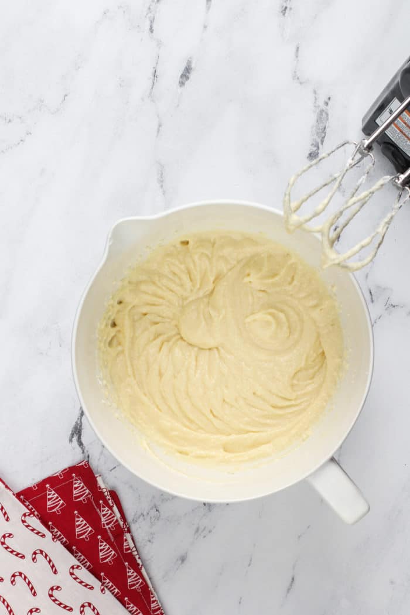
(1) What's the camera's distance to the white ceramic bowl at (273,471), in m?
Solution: 0.785 metres.
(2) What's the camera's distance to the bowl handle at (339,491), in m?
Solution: 0.723 metres.
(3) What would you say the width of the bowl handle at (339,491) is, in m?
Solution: 0.026 metres.
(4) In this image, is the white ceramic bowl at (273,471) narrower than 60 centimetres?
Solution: Yep.
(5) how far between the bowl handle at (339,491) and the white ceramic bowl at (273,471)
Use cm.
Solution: 7.9 centimetres.
